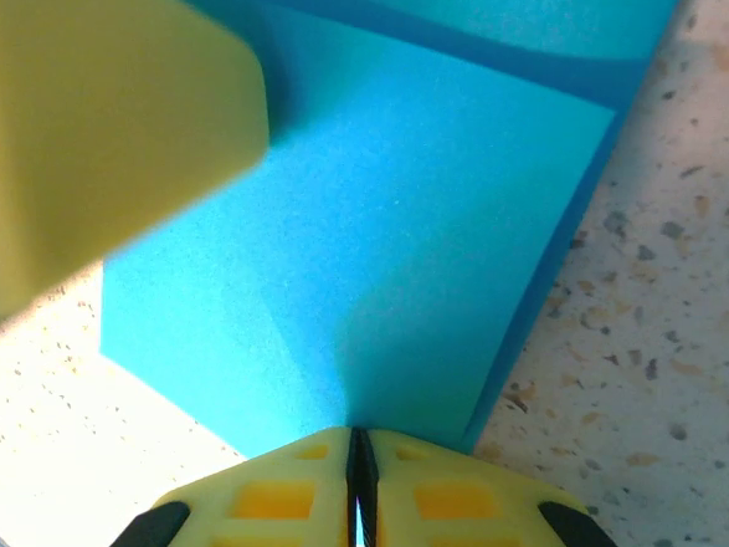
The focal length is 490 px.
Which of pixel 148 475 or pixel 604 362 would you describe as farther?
pixel 148 475

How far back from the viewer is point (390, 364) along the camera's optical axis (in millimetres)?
84

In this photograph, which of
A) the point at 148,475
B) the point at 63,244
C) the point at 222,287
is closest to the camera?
the point at 63,244

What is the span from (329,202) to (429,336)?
0.027 m

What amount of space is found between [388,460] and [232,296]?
0.045 meters

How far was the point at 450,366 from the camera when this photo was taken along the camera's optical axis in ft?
0.257

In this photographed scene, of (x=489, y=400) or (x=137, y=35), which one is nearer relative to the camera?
(x=137, y=35)

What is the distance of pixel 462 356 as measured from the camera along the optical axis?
0.077 meters

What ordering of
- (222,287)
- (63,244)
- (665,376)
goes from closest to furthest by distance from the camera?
1. (63,244)
2. (665,376)
3. (222,287)

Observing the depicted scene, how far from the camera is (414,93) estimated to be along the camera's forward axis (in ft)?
0.223

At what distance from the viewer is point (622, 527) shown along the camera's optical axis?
7.2cm

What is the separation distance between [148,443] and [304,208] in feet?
0.298

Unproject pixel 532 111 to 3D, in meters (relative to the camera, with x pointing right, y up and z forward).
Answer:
(0.021, 0.020, 0.061)

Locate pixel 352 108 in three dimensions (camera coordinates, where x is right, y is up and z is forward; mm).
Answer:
(-2, 25, 73)

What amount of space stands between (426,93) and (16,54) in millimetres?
47

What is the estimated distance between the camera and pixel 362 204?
7.7 cm

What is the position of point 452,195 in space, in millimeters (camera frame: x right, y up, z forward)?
(13, 11, 70)

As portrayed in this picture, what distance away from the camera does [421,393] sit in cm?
8.3

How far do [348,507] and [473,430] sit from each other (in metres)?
0.027

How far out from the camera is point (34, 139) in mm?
39

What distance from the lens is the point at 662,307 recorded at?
6.2cm

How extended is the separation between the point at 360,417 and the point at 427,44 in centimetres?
6.4
